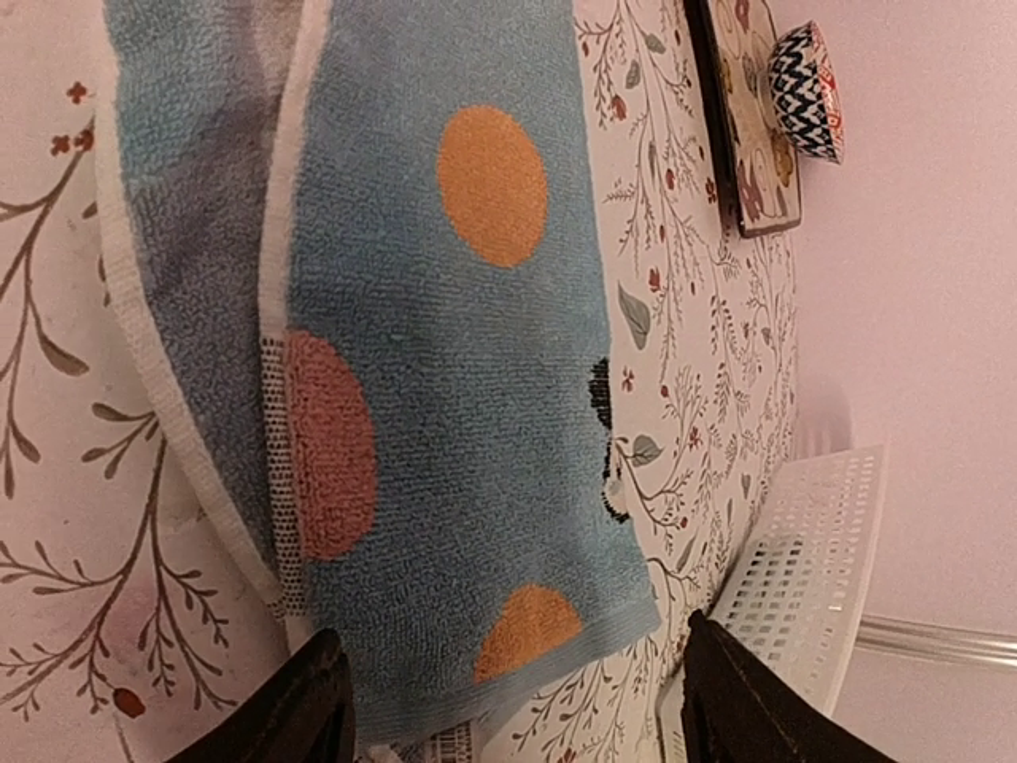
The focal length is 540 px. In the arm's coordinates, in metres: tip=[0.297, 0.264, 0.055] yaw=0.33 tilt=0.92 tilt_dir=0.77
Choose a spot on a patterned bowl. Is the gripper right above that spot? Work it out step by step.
Patterned bowl: at (803, 86)
Going straight down, the gripper lands at: (396, 596)
Offset right in the picture: about 0.308 m
Offset up in the picture: about 0.227 m
Picture right, in the arm's axes = (cos(yaw), sin(yaw)) = (cos(0.33), sin(0.33)) = (0.946, 0.324)
Picture up, in the arm's axes = (-sin(yaw), cos(yaw)) = (-0.324, 0.946)
Move = offset right * picture right + offset up * picture up = 0.308 * (0.946, 0.324) + 0.227 * (-0.324, 0.946) = (0.218, 0.315) m
Target = tip + move = (0.297, 0.264) + (0.218, 0.315) = (0.515, 0.579) m
Distance to move = sqrt(0.218^2 + 0.315^2) = 0.383 m
Lined up (within 0.02 m)? 0.383 >= 0.02, so no
